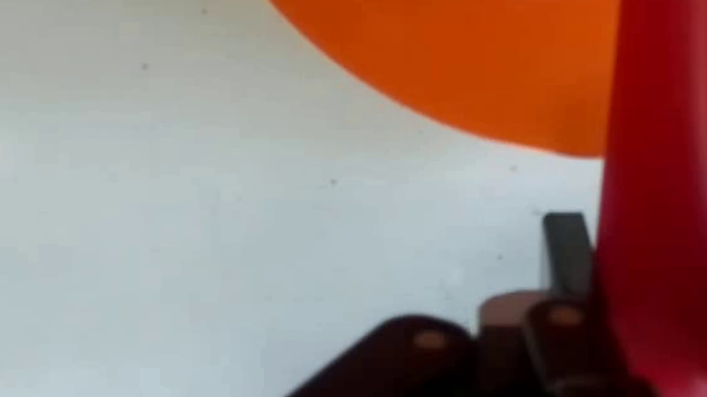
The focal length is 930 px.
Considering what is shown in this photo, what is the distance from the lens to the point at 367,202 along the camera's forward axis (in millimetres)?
241

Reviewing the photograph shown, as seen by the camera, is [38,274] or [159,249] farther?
[38,274]

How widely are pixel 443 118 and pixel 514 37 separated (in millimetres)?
24

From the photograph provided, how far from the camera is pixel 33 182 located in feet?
0.895

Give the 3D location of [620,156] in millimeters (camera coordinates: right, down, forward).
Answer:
(41, -6, 138)

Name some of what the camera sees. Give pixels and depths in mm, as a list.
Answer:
- orange bowl (466, 60): 196 mm
- red spoon (669, 48): 132 mm

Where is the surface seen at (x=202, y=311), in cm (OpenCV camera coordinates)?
(-4.5, 3.4, 29.3)

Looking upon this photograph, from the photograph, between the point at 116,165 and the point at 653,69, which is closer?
the point at 653,69

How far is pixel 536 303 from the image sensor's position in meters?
0.130

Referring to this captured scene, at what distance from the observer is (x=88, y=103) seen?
24.5 centimetres

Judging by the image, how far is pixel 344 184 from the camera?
23.9 cm

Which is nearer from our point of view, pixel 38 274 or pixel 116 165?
pixel 116 165

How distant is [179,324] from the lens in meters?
0.301

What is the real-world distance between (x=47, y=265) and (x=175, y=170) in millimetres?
70

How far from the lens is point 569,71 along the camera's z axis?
0.194 metres

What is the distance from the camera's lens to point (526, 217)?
229 millimetres

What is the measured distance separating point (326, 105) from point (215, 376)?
0.130m
